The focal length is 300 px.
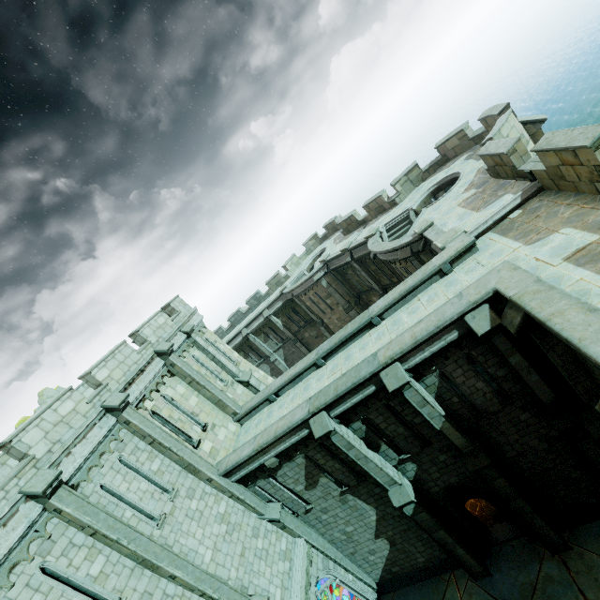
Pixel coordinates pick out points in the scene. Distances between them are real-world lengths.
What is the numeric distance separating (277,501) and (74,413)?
9.03 meters

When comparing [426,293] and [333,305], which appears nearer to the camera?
[426,293]

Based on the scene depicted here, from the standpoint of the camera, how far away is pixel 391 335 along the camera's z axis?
1148 centimetres

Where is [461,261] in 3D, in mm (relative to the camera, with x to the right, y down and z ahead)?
(6157, -1481, 11422)

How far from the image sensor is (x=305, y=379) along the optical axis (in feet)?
46.5

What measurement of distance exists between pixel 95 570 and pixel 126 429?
4134 millimetres

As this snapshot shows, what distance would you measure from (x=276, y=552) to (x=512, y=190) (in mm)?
17509

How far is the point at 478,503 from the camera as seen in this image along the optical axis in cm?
1423

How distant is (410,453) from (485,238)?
28.6 ft

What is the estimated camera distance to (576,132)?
8312 mm

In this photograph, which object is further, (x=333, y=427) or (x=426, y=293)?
(x=426, y=293)

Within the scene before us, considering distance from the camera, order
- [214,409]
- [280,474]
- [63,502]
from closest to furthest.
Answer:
[63,502], [280,474], [214,409]

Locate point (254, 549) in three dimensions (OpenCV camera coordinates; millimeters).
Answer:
(-1809, 9942, 11938)

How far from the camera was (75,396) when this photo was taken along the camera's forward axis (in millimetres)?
10781

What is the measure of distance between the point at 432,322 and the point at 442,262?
338 cm

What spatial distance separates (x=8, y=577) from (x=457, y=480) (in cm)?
1399

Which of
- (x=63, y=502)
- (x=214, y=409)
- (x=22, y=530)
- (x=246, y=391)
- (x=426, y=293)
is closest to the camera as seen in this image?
(x=22, y=530)

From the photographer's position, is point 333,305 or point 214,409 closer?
point 214,409

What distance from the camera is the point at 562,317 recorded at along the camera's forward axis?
6.15 meters

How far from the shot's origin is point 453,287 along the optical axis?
1074 cm

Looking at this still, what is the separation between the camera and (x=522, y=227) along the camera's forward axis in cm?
1024

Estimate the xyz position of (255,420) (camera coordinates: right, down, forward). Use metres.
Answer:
(-2.23, 6.03, 15.02)

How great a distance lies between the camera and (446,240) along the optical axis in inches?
482
